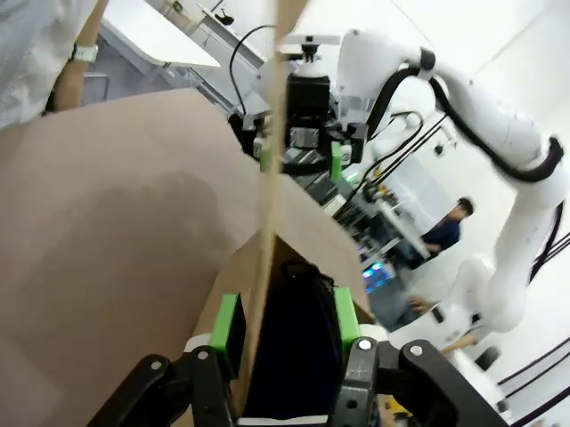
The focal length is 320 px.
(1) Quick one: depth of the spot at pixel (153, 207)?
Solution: The camera is 34.4 cm from the spot at pixel (153, 207).
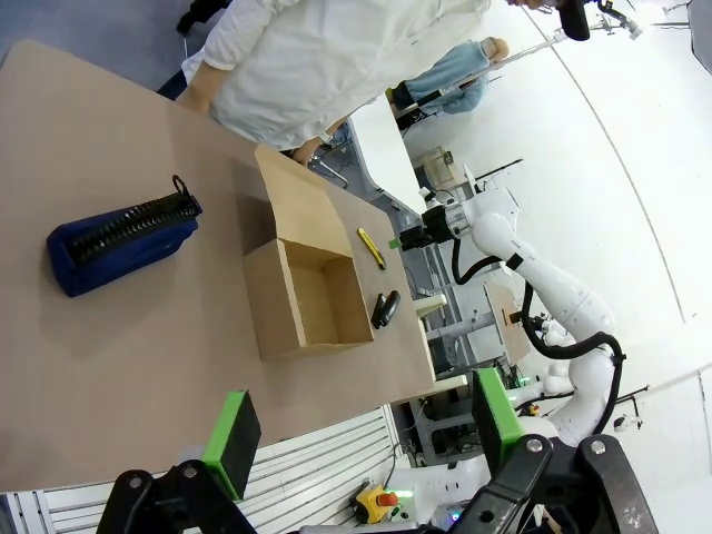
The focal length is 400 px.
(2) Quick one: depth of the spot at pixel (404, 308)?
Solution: The camera is 120.8 cm from the spot at pixel (404, 308).
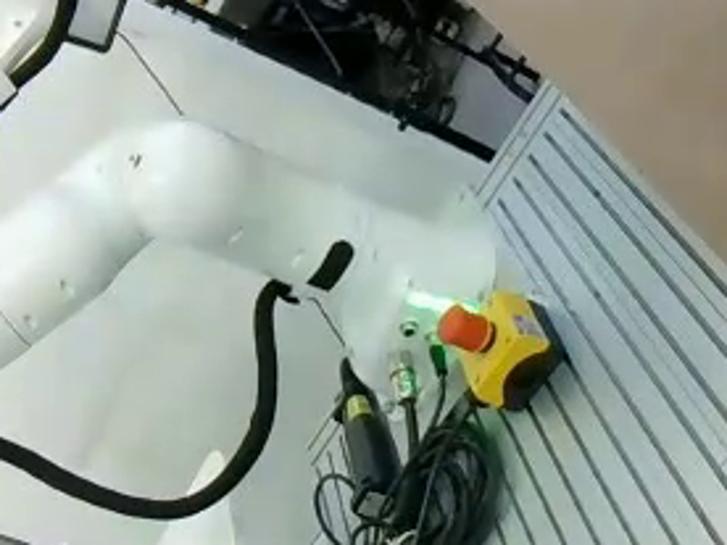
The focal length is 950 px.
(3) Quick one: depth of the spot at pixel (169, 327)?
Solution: The camera is 197.0 cm from the spot at pixel (169, 327).
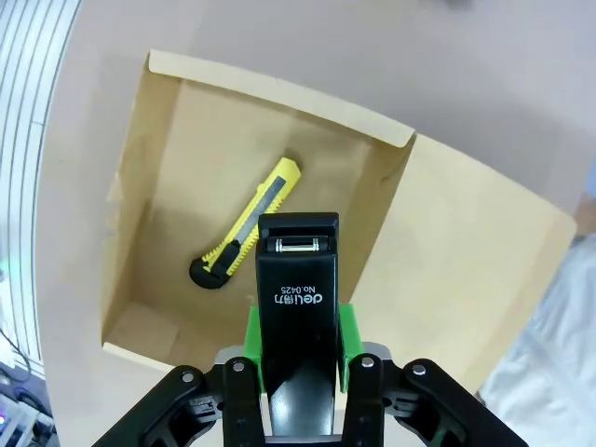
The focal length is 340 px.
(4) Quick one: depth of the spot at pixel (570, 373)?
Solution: The camera is 30.2 cm from the spot at pixel (570, 373).
